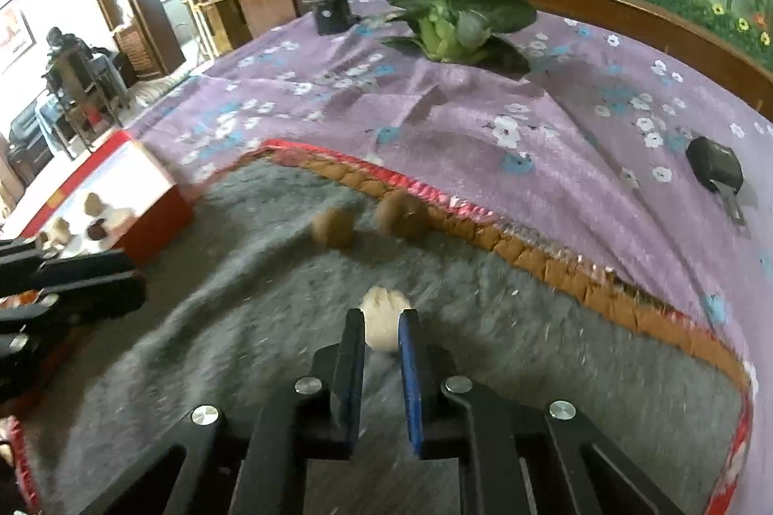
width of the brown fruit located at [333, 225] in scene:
2.2 cm
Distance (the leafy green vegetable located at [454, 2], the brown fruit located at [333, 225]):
24.3 cm
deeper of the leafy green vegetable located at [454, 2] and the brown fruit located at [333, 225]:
the leafy green vegetable
